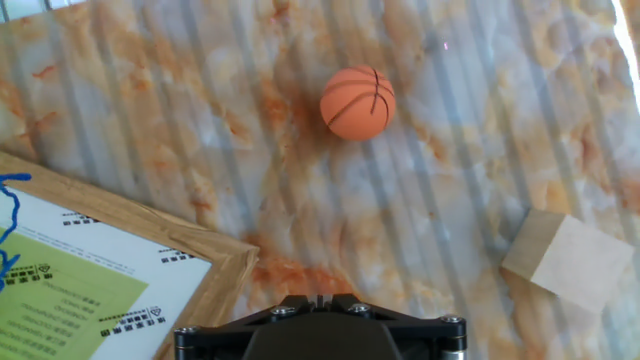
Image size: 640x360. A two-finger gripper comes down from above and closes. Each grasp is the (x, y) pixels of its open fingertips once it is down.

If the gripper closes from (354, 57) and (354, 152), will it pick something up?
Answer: Yes

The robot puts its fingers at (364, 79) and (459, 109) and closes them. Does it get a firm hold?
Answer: No

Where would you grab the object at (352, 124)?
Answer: [[310, 89], [403, 123]]

